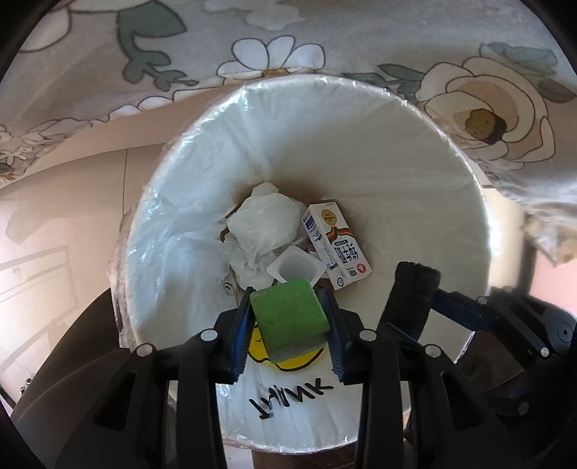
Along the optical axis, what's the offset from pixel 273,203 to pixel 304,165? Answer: -5.4 cm
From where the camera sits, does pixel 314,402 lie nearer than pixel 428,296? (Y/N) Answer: N
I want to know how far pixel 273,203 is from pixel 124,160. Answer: 30.1 cm
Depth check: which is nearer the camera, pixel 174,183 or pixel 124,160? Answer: pixel 174,183
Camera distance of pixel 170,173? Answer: 7.5 cm
